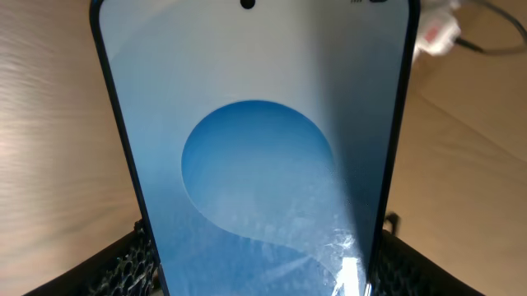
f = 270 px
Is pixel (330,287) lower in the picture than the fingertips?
yes
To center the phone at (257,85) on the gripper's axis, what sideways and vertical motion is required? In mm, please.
1 millimeter to the left, then 57 millimeters up
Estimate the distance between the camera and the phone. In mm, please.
roughly 69 millimeters
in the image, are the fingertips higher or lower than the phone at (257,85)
lower
